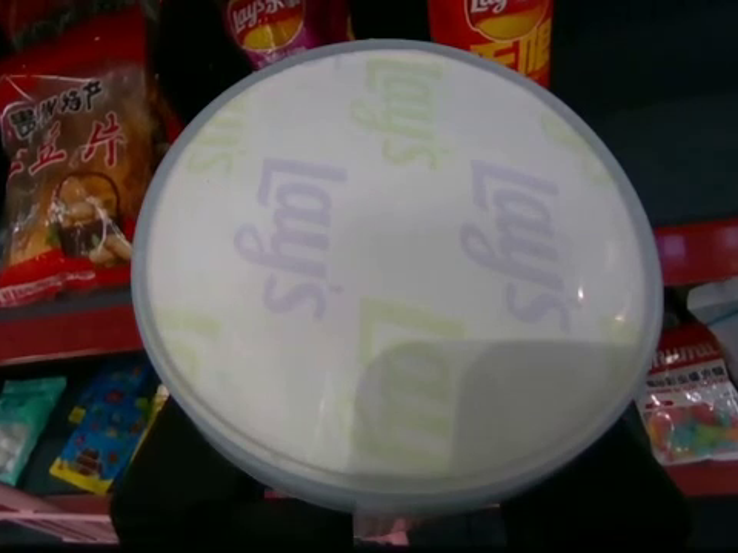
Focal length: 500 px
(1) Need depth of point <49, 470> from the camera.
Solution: 74.0 centimetres
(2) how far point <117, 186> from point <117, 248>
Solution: 5.5 centimetres
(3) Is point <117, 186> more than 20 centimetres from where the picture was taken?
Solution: Yes
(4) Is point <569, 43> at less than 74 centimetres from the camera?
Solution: Yes
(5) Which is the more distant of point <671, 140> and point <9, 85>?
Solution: Point <9, 85>
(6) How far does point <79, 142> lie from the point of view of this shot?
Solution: 41.1 centimetres
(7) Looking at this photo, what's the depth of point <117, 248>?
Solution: 38.4 centimetres
